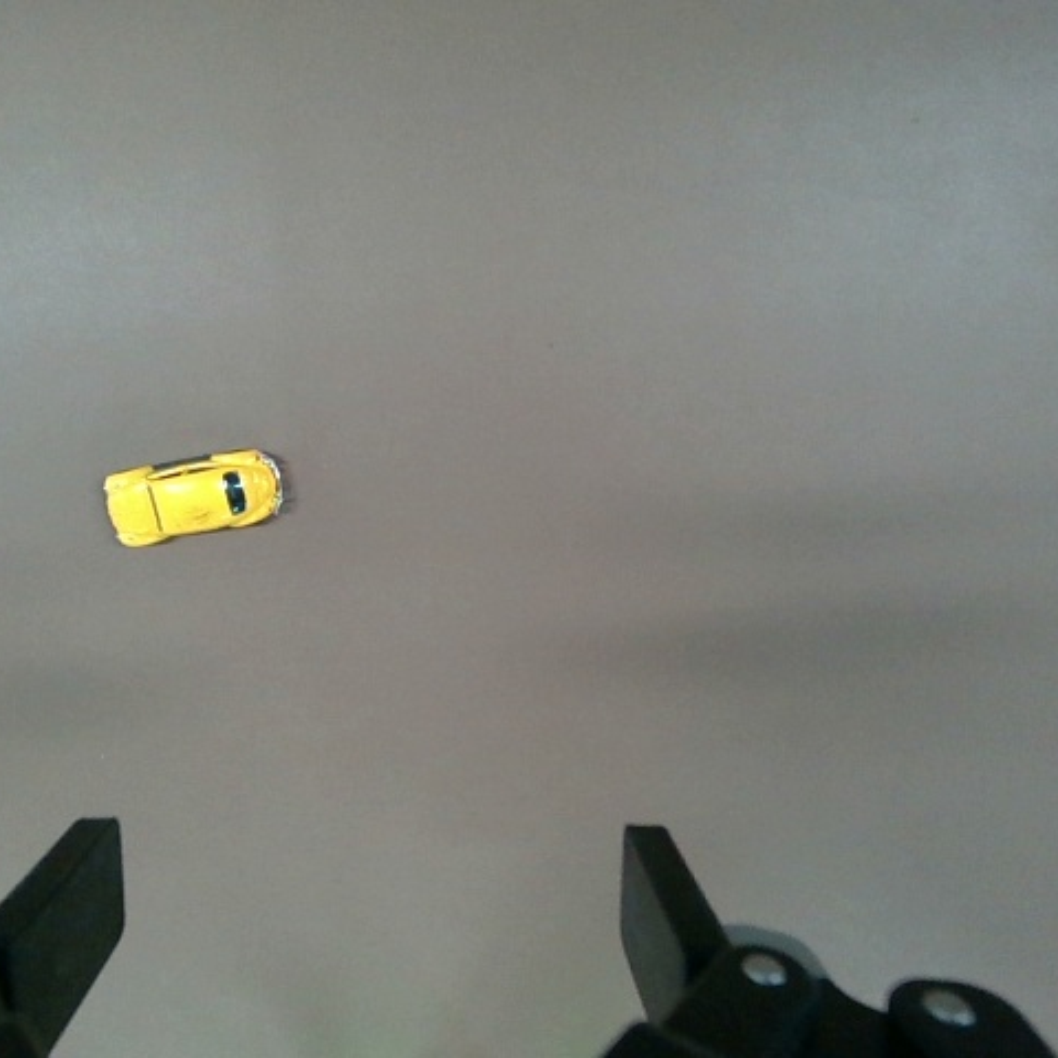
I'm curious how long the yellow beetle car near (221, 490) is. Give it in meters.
0.107 meters
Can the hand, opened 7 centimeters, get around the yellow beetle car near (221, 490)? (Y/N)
Y
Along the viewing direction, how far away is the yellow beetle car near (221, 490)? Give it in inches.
19.7 inches
